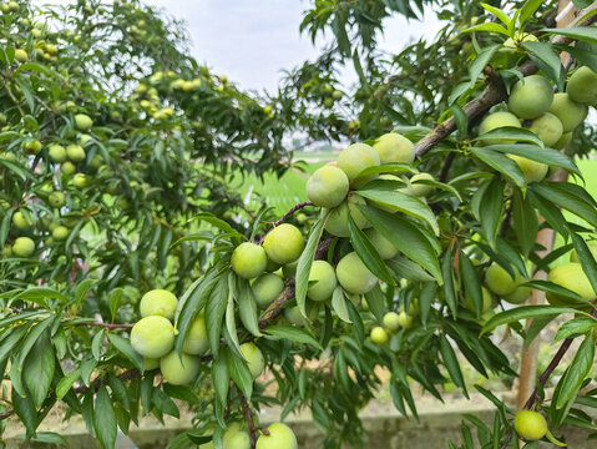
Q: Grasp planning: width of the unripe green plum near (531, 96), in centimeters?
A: 4.2 cm
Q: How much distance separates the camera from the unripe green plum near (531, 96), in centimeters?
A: 43.8 cm
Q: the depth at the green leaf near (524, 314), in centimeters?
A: 46.1 cm
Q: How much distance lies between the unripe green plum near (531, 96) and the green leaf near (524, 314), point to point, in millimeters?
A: 195 mm
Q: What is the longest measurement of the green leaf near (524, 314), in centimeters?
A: 8.8 cm
